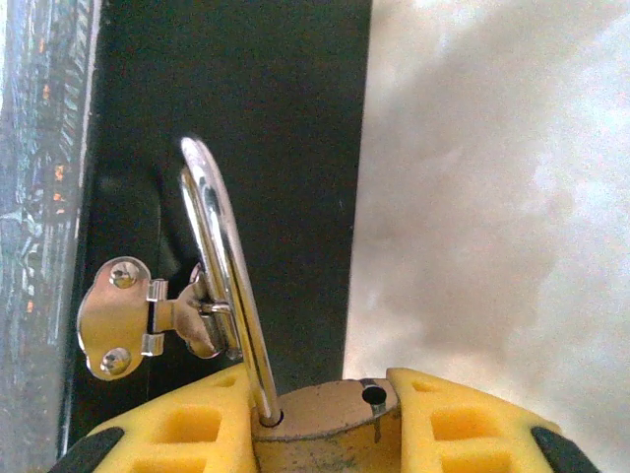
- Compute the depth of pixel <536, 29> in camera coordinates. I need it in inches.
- 3.9 inches.
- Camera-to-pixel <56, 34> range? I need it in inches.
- 2.8 inches.
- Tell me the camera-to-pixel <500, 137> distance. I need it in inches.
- 4.1 inches.
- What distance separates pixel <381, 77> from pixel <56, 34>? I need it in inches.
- 3.7 inches.
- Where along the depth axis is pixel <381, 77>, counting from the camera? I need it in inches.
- 5.1 inches.
